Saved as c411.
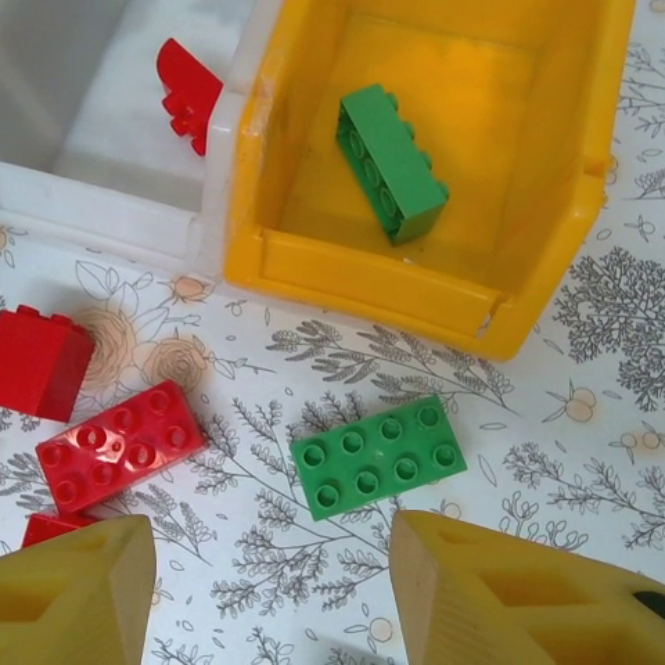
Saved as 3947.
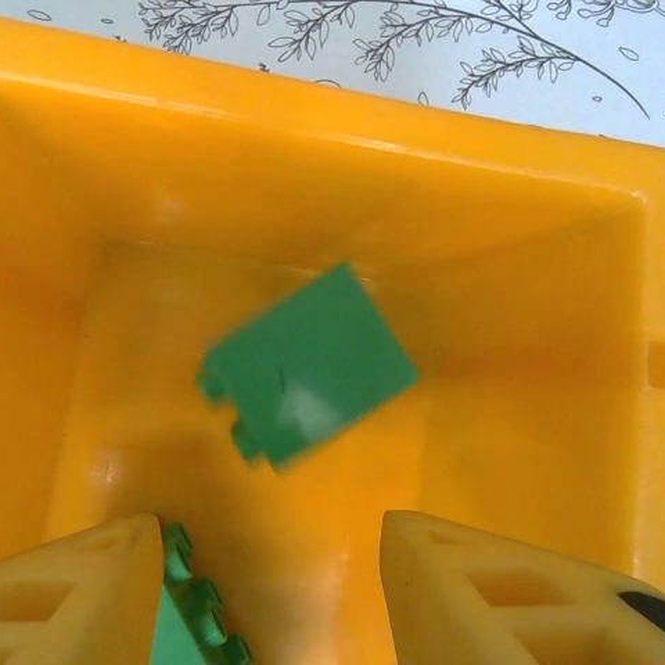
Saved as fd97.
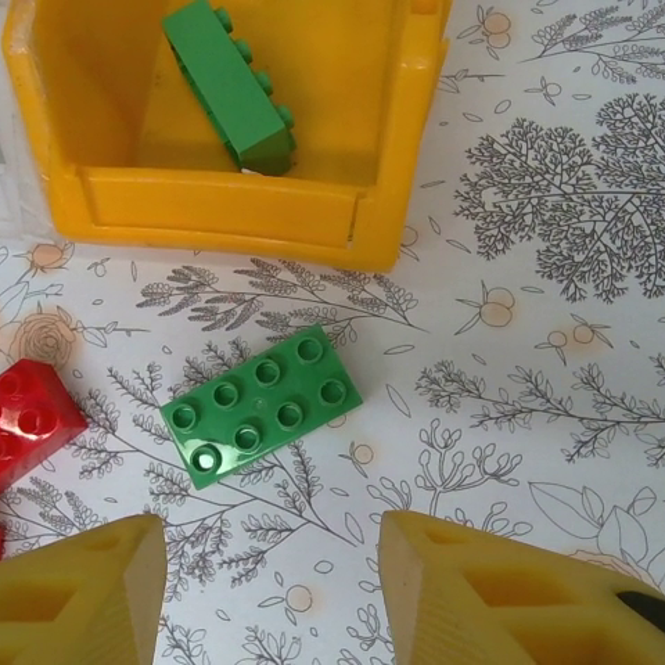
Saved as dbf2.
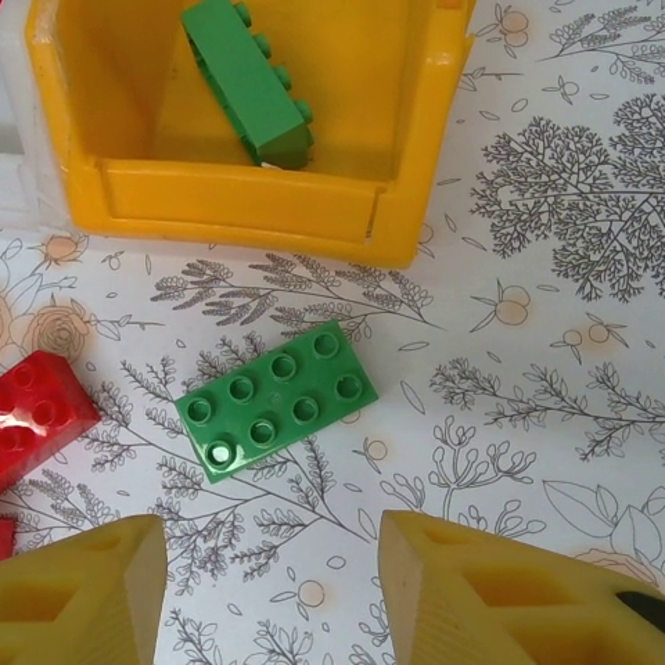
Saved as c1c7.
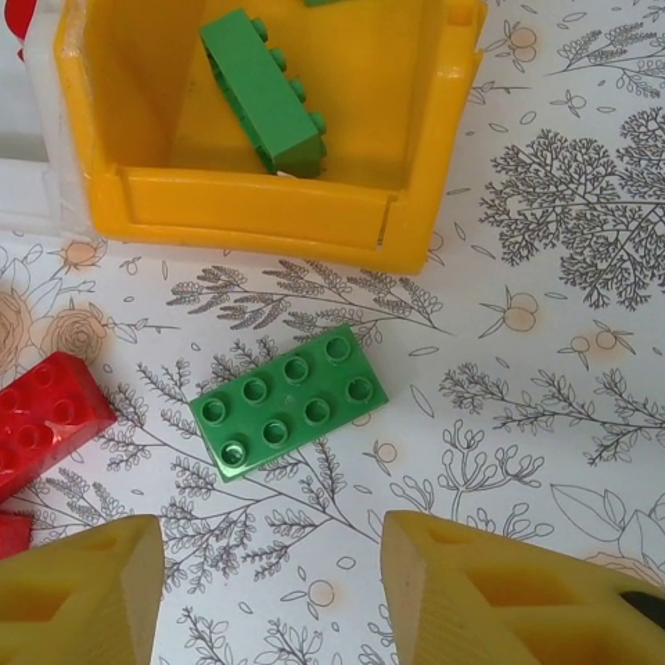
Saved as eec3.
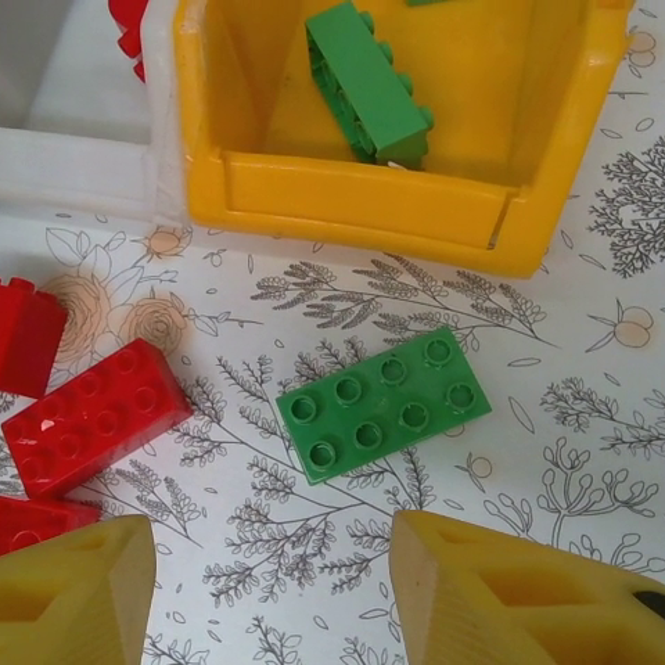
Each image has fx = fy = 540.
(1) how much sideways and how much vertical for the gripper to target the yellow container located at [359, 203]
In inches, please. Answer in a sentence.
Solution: Slide 1.2 inches to the right and 1.4 inches up.
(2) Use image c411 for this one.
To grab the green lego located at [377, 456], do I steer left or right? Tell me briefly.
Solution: Right!
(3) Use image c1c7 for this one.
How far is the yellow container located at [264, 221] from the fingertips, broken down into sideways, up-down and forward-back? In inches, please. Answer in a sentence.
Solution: Travel 0.0 inches to the left, 1.1 inches up and 4.5 inches forward.
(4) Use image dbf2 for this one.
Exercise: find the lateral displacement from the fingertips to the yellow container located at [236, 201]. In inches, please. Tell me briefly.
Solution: 0.4 inches to the left, more or less.
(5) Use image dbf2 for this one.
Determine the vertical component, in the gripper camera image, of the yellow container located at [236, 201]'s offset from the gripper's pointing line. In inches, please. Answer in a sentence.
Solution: The yellow container located at [236, 201] is 1.4 inches up.
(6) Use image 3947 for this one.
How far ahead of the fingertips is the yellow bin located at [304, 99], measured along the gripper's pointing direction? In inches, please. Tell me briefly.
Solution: Around 0.7 inches to go.
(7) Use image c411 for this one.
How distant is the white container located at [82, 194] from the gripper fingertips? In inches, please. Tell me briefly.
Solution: roughly 6.9 inches
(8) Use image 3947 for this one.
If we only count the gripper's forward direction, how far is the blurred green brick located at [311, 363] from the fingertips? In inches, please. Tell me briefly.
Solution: Roughly 1.1 inches.
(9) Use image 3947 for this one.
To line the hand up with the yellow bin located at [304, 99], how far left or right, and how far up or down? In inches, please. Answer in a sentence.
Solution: Translate 0.2 inches to the right and 2.7 inches up.
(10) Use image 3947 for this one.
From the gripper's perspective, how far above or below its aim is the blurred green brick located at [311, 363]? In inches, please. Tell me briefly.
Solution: About 0.8 inches up.
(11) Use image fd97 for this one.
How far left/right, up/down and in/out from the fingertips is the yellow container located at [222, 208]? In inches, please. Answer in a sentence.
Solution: Go 0.6 inches to the left, 1.3 inches up and 4.2 inches forward.
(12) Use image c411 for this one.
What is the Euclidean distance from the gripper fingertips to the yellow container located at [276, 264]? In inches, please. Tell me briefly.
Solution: About 5.3 inches straight-line.
